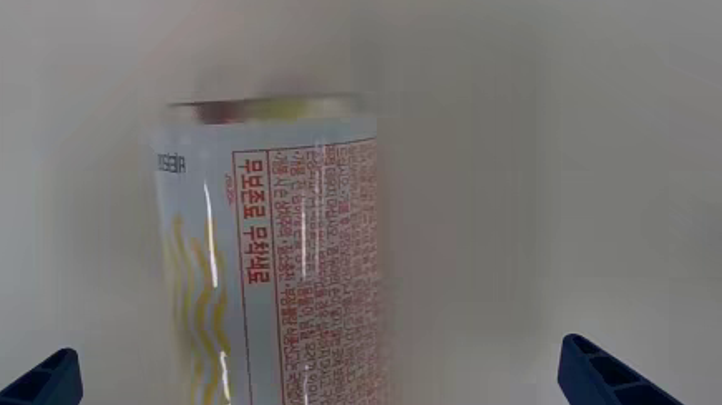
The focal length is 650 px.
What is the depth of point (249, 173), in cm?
13.1
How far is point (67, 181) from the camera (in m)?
0.196
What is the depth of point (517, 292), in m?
0.177
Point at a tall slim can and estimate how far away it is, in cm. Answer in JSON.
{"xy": [282, 385], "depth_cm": 13.7}
